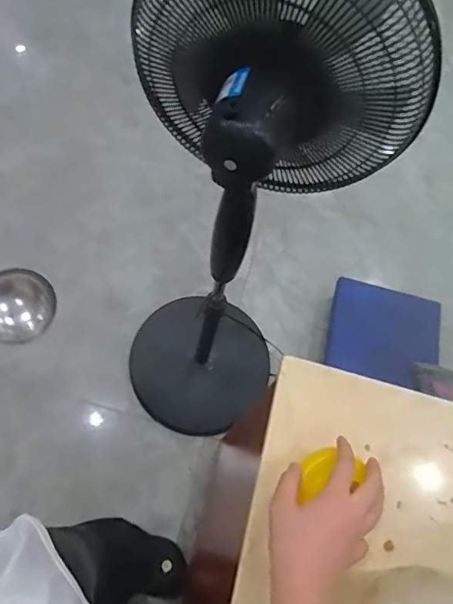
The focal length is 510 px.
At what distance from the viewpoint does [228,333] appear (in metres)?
1.351

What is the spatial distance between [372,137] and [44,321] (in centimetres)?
46.0

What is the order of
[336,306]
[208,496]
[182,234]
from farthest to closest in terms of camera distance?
1. [182,234]
2. [336,306]
3. [208,496]

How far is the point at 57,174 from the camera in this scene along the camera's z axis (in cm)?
155.3

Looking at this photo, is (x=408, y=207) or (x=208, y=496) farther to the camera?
(x=408, y=207)

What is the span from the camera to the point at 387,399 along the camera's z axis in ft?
1.931

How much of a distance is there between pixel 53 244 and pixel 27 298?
1.070 metres

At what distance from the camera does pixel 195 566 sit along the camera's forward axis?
1132 mm

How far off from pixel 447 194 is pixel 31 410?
1371 millimetres

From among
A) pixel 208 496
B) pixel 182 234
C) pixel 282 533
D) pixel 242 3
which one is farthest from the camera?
pixel 182 234

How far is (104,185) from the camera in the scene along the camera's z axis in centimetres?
155.7

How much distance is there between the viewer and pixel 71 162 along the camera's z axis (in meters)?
1.571

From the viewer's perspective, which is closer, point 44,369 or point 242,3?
point 242,3

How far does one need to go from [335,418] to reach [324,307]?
35.98 inches

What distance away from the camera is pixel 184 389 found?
1322 millimetres

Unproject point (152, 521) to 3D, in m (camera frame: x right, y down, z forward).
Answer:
(-0.177, 0.517, 1.234)

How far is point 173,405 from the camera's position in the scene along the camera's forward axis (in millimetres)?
1313

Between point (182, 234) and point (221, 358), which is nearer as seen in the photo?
point (221, 358)

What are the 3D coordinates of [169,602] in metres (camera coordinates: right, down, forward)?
(-0.127, 0.656, 1.161)

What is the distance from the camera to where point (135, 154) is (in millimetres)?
1599

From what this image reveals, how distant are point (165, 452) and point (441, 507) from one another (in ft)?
2.732

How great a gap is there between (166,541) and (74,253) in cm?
79.7

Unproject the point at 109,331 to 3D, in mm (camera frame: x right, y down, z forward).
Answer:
(-315, 79, 1369)
